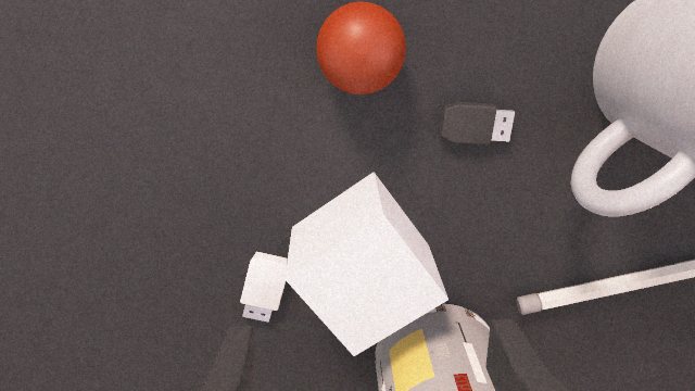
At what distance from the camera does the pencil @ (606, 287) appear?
27.9 cm.
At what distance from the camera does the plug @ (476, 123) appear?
24.5 cm.
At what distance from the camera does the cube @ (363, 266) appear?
22.3 cm.
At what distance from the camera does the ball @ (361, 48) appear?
20.2 cm.
